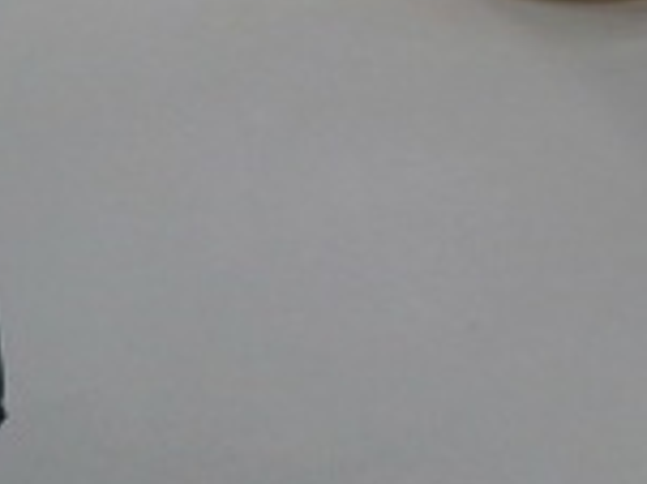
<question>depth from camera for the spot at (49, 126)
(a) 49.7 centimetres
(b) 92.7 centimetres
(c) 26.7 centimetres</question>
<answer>(c)</answer>
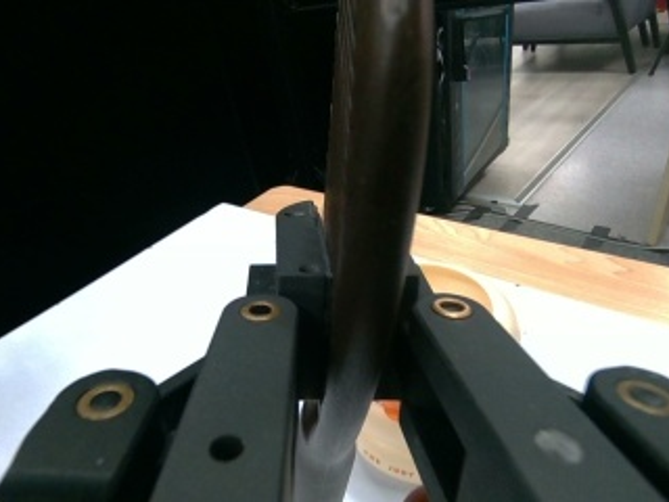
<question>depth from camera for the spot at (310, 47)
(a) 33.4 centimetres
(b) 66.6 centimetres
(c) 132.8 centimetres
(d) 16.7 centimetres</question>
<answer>(c)</answer>
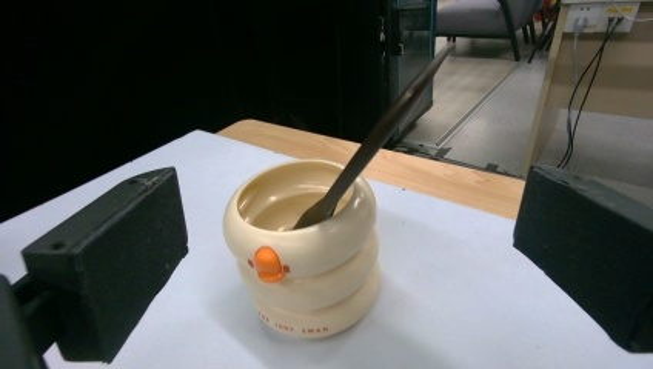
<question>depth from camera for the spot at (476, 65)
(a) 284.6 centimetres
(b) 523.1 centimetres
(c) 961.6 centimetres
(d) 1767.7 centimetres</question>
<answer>(a)</answer>
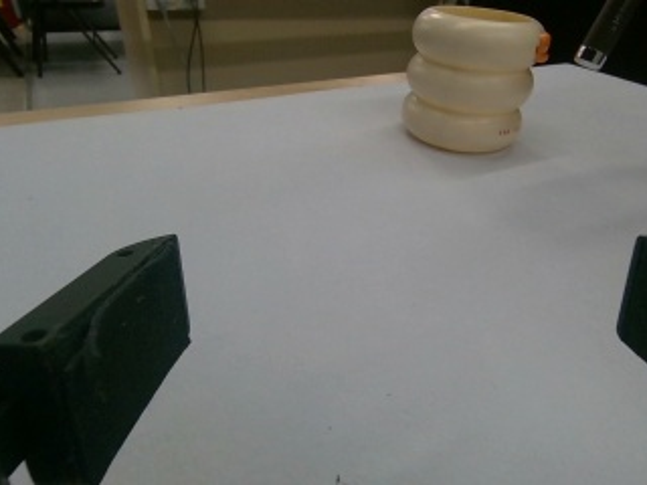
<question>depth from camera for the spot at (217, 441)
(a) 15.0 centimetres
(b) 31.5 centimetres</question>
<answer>(a)</answer>
